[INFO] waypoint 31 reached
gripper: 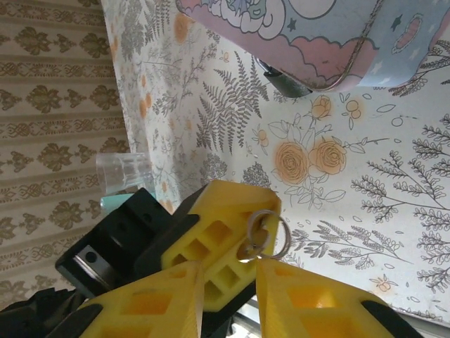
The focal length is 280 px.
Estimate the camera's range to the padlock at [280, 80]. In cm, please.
Somewhere near 20.7 cm.
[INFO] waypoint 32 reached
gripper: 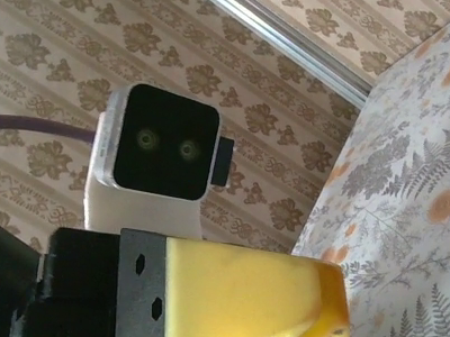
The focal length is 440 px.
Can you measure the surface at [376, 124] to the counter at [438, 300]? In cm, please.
Looks like 43.0 cm.
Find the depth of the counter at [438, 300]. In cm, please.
About 34.6 cm.
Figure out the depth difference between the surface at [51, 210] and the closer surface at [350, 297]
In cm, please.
Approximately 26.2 cm.
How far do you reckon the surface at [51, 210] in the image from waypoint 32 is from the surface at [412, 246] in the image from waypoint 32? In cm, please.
Approximately 56.7 cm.
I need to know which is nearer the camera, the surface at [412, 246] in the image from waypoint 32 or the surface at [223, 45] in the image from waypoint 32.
The surface at [412, 246] in the image from waypoint 32, I think.
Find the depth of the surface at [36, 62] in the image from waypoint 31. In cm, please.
It's roughly 65.0 cm from the lens.
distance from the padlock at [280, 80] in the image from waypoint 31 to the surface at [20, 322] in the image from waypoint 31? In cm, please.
The distance is about 23.0 cm.
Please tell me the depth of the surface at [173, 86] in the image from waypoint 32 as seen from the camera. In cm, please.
Close to 85.1 cm.
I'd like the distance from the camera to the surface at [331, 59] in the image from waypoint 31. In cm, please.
I'd say 11.9 cm.
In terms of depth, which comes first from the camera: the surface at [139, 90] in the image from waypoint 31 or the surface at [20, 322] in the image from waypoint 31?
The surface at [20, 322] in the image from waypoint 31, by the look of it.
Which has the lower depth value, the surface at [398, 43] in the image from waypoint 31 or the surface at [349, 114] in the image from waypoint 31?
The surface at [398, 43] in the image from waypoint 31 sits closer.
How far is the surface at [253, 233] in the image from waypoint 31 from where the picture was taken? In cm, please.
Estimated at 12.5 cm.
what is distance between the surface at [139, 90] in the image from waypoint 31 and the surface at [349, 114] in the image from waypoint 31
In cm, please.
I get 45.2 cm.
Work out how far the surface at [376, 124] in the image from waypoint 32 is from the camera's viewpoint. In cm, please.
Its depth is about 72.5 cm.
